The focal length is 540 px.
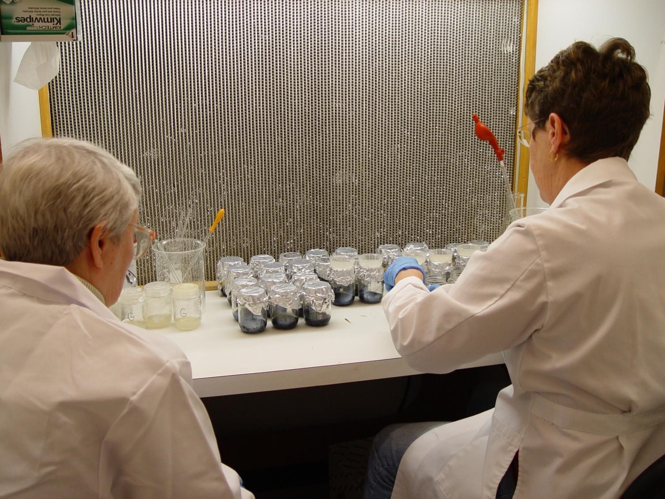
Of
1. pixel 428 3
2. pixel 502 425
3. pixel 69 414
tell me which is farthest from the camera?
pixel 428 3

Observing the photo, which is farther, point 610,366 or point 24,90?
point 24,90

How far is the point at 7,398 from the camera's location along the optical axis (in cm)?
69

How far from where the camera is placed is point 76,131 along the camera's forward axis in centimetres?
165

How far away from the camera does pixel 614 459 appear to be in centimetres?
97

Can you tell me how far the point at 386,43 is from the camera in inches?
70.2

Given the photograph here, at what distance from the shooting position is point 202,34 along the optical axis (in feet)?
5.46

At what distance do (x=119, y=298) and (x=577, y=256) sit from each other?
3.79ft

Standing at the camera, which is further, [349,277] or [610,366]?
[349,277]

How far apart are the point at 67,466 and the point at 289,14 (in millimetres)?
1446

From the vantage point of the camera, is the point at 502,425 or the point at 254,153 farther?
the point at 254,153

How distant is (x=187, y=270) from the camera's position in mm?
1597

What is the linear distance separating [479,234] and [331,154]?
0.62m

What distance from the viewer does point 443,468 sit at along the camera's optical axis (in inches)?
46.3

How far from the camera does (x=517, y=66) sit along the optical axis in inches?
74.3

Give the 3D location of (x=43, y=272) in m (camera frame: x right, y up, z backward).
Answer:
(-0.40, -0.03, -0.75)

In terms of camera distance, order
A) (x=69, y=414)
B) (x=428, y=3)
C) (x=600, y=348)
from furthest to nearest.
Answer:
(x=428, y=3) → (x=600, y=348) → (x=69, y=414)

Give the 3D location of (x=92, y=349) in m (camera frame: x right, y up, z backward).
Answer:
(-0.33, -0.14, -0.73)

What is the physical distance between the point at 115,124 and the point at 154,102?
0.14 metres

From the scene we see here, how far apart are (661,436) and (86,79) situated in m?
1.71

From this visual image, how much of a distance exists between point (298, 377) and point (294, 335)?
8.2 inches

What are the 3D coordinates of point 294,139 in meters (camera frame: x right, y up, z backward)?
(-0.13, 0.37, -1.80)

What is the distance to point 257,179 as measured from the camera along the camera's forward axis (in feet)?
5.92
